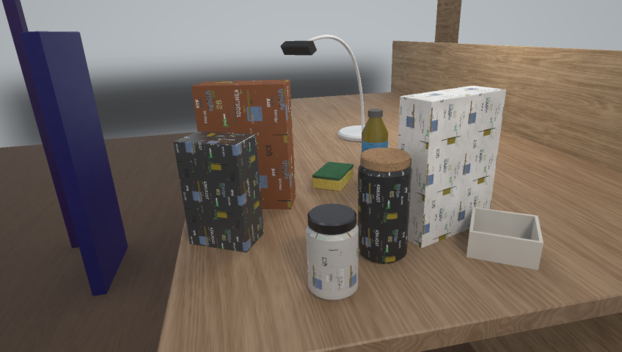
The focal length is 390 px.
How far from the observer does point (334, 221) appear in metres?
0.45

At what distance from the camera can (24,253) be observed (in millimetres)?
2293

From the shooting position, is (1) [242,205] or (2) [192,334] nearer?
(2) [192,334]

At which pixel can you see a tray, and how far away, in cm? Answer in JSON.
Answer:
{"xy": [503, 244], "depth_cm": 53.4}

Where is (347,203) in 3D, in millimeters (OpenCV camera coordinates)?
(69, 52, 749)

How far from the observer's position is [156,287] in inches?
76.17

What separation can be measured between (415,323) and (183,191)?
371 mm

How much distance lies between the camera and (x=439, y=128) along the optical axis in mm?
534

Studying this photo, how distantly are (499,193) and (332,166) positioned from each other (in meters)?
0.34

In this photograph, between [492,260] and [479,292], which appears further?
[492,260]

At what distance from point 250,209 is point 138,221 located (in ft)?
7.62

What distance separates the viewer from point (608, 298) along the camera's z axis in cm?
47.2

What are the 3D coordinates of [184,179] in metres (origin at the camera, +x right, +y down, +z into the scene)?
(-0.187, 0.005, 0.582)

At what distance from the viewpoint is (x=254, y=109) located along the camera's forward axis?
673 mm

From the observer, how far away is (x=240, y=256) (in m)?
0.58

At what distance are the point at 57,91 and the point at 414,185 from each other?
1594 millimetres

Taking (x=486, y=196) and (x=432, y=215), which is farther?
(x=486, y=196)

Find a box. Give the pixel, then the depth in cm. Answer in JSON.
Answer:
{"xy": [221, 189], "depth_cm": 56.8}

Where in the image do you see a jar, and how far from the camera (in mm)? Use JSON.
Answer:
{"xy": [332, 251], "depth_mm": 451}

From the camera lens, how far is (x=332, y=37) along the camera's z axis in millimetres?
1007
